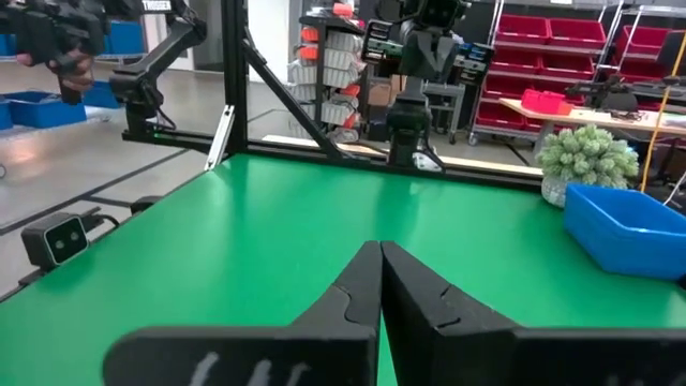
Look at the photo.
Camera distance of the spot at column 575, row 150? I need it in cm.
approx. 58.3 centimeters

The spot at column 474, row 158 vs the spot at column 416, row 65: is the first one nearer the camera?
nope

I'd like to know the distance between the spot at column 416, row 65 and the spot at column 474, row 158. I need it in cm.
approx. 361.8 centimeters

